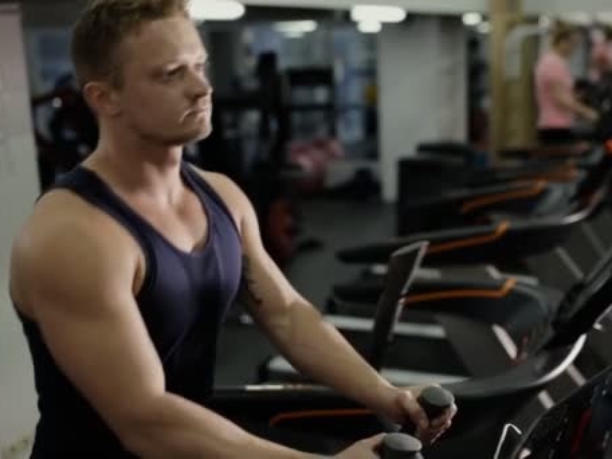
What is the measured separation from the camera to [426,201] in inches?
156

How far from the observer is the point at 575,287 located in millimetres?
1875

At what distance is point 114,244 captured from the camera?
51.6 inches

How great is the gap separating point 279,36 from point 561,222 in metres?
8.16

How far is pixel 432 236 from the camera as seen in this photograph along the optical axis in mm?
3028

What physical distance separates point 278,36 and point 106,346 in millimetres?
9877

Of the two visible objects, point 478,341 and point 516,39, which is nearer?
point 478,341

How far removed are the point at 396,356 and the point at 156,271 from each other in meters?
1.88

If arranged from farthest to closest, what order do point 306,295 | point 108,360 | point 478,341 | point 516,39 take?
point 516,39, point 306,295, point 478,341, point 108,360

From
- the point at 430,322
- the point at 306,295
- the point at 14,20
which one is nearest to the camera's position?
the point at 14,20

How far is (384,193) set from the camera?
7.11 metres

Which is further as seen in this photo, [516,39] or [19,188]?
[516,39]

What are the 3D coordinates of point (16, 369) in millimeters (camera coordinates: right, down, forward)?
(-782, 379, 2324)

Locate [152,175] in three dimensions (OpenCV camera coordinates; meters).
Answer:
(-0.26, -0.09, 1.46)

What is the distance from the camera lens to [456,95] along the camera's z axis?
7145mm

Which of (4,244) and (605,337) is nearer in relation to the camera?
(4,244)

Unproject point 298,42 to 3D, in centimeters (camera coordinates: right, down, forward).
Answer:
(-9, -232, 1053)

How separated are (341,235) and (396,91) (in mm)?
1493

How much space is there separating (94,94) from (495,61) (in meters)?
4.88

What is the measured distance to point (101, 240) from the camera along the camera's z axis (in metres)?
1.30

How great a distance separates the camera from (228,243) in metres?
1.56

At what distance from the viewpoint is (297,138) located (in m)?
9.47

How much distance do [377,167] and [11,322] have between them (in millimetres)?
5455
